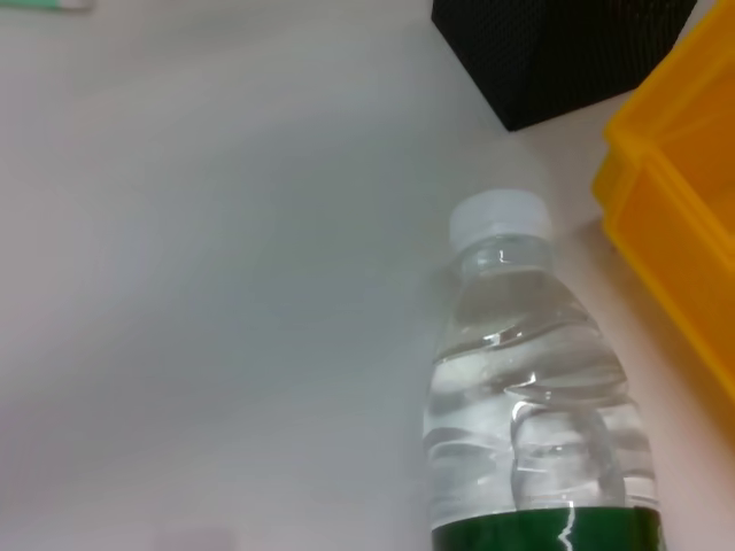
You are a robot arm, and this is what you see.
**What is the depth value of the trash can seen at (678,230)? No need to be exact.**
8 in

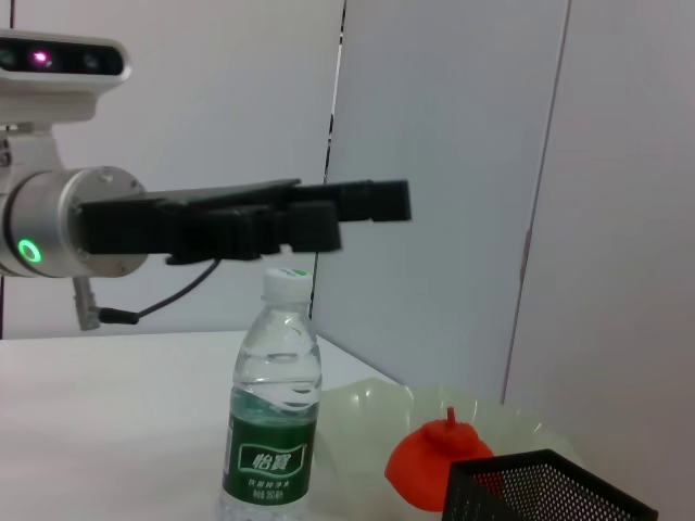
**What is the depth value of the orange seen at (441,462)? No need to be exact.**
18 in

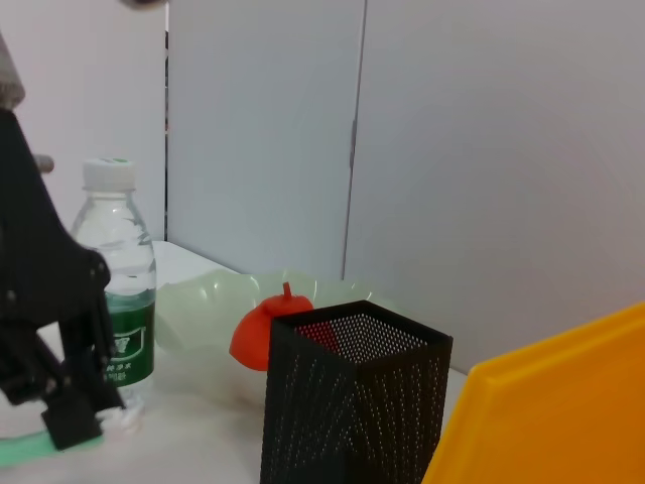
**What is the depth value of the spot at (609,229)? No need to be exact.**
17 in

